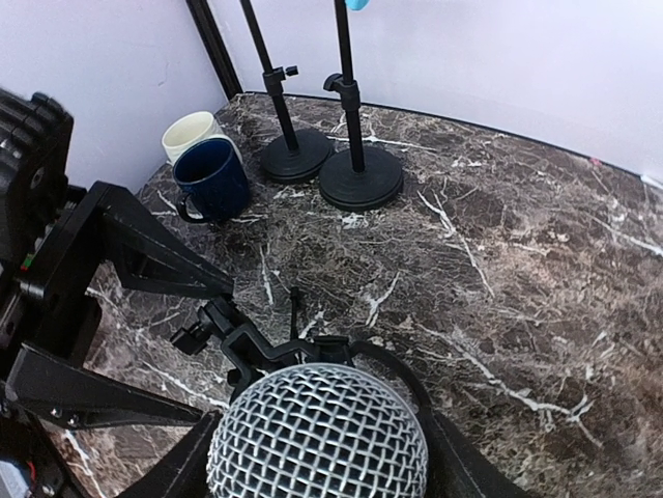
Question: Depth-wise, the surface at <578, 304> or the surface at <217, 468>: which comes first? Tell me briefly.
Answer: It's the surface at <217, 468>.

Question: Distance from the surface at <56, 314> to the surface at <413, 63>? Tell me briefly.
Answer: approx 556 millimetres

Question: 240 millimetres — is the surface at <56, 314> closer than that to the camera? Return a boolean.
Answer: true

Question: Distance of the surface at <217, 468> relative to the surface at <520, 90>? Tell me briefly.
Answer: That's roughly 558 millimetres.

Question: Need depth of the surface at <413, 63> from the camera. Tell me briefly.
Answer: Maybe 496 millimetres.

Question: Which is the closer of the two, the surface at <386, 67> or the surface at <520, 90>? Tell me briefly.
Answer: The surface at <520, 90> is in front.

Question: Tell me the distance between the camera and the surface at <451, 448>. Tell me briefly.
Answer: Maybe 71 millimetres.

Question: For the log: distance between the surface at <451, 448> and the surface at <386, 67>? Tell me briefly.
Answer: approx 577 millimetres

